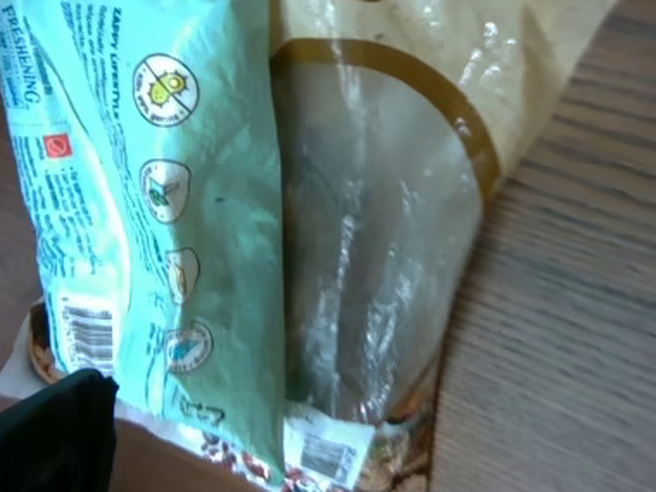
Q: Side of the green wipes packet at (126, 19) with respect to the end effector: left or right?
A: Left.
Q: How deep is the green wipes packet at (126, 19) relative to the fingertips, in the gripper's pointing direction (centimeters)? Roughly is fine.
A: Roughly 3 cm.
